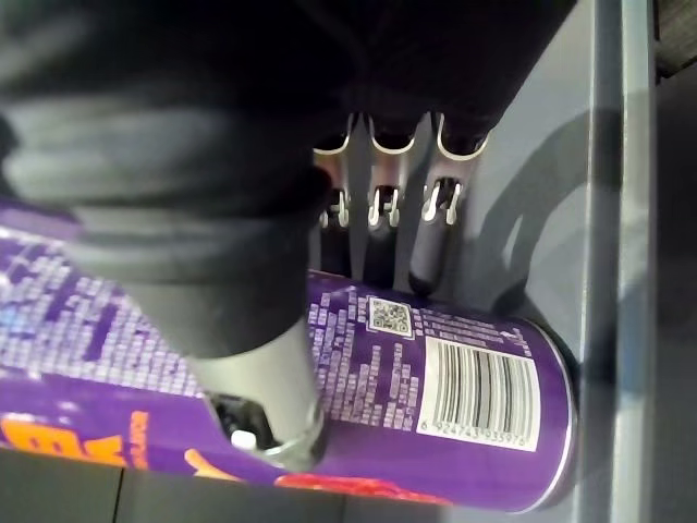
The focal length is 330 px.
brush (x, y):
brush not found
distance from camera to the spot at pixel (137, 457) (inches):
3.4
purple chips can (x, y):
(436, 375)
